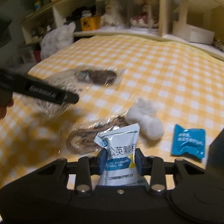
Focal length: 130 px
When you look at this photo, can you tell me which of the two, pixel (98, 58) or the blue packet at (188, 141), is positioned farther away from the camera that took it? pixel (98, 58)
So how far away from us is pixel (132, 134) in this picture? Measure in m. 0.141
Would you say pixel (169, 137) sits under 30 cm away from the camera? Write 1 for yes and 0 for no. 1
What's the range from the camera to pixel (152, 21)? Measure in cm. 47.1
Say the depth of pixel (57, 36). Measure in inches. 24.4
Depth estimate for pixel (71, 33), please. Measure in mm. 622
